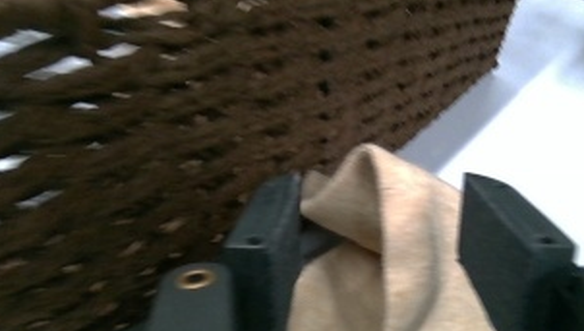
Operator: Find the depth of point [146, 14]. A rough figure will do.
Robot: The camera is 9 centimeters from point [146, 14].
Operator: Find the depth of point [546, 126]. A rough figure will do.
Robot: The camera is 25 centimeters from point [546, 126].
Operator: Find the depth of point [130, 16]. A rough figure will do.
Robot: The camera is 9 centimeters from point [130, 16].
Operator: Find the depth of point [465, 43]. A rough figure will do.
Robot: The camera is 23 centimeters from point [465, 43].
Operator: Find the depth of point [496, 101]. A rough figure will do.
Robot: The camera is 27 centimeters from point [496, 101].
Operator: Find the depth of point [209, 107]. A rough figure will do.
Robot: The camera is 12 centimeters from point [209, 107].
